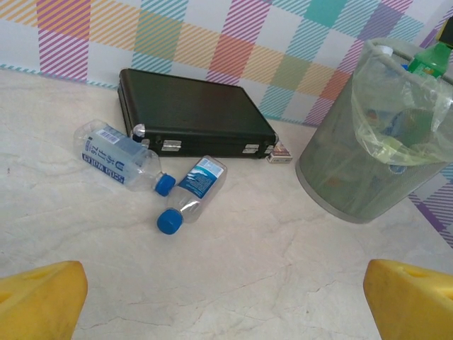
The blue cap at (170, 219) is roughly 0.03 metres across.
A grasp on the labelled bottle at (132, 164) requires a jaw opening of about 0.06 metres.
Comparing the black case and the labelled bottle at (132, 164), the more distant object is the black case.
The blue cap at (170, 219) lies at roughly 0.37 metres from the camera.
